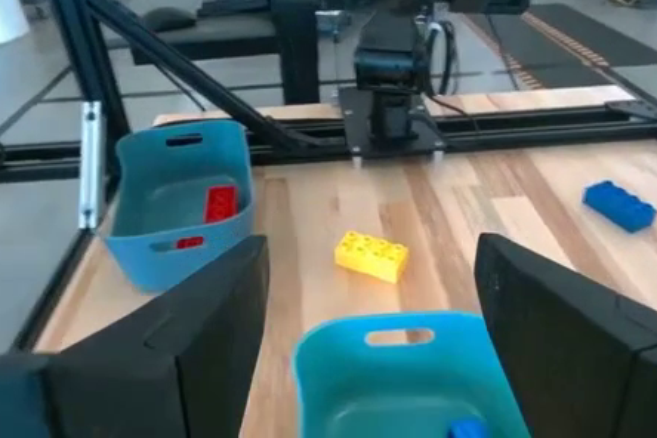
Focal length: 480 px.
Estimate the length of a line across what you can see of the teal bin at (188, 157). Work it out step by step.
Physical size ~ 14.3 cm
Edge pixels: (115, 215), (252, 197)
Size in the image = sqrt((252 - 115)**2 + (215 - 197)**2) = 138 px
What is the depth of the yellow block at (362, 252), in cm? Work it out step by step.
Physical size ~ 6.8 cm
Edge pixels: (337, 244), (403, 266)
Size in the image = sqrt((403 - 337)**2 + (266 - 244)**2) = 70 px
Depth = focal length * physical size / size in the image = 480 * 6.8 / 70 = 46.6 cm
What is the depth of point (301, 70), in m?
1.02
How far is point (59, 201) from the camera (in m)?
2.07
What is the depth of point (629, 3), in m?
4.30
